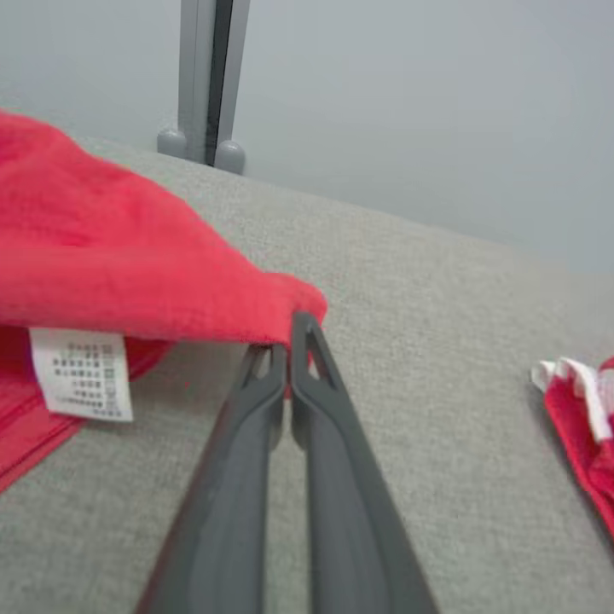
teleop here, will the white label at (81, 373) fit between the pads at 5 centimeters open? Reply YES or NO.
YES
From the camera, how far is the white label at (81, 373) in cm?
approx. 11.2 centimeters
